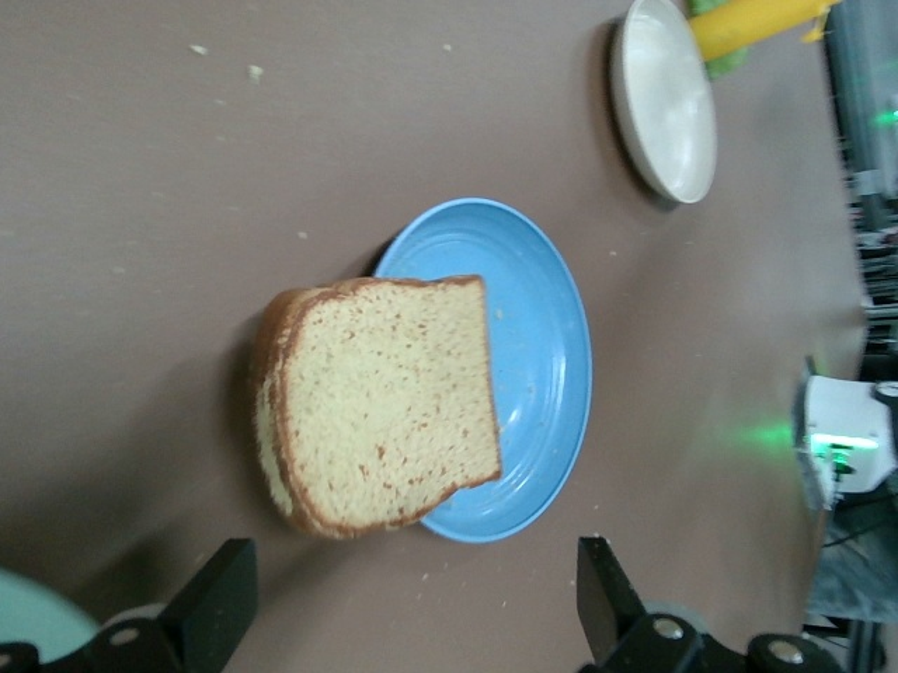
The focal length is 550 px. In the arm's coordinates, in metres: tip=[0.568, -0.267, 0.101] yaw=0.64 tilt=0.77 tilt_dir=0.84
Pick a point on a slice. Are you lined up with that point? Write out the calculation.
Slice: pixel (380, 407)
Where the gripper would land, going straight down: (328, 516)
Error right in the image ≈ 0.027 m
Error up in the image ≈ 0.040 m
Image right, in the arm's axes = (cos(yaw), sin(yaw)) = (cos(0.64), sin(0.64)) = (0.802, 0.597)
Image up, in the arm's axes = (-sin(yaw), cos(yaw)) = (-0.597, 0.802)
Move = error right × image right + error up × image up = 0.027 × (0.802, 0.597) + 0.040 × (-0.597, 0.802) = (-0.002, 0.048) m
Target = tip + move = (0.568, -0.267) + (-0.002, 0.048) = (0.566, -0.219) m
Length of the move = √((-0.002)² + 0.048²) = 0.048 m
Lined up (within 0.02 m)? 0.048 ≥ 0.02, so no
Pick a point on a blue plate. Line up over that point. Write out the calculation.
Blue plate: pixel (546, 324)
Where the gripper would land, going straight down: (328, 516)
Error right in the image ≈ 0.205 m
Error up in the image ≈ 0.086 m
Image right, in the arm's axes = (cos(yaw), sin(yaw)) = (cos(0.64), sin(0.64)) = (0.802, 0.597)
Image up, in the arm's axes = (-sin(yaw), cos(yaw)) = (-0.597, 0.802)
Move = error right × image right + error up × image up = 0.205 × (0.802, 0.597) + 0.086 × (-0.597, 0.802) = (0.113, 0.191) m
Target = tip + move = (0.568, -0.267) + (0.113, 0.191) = (0.681, -0.076) m
Length of the move = √(0.113² + 0.191²) = 0.222 m
Lined up before the move (within 0.02 m)? 0.222 ≥ 0.02, so no
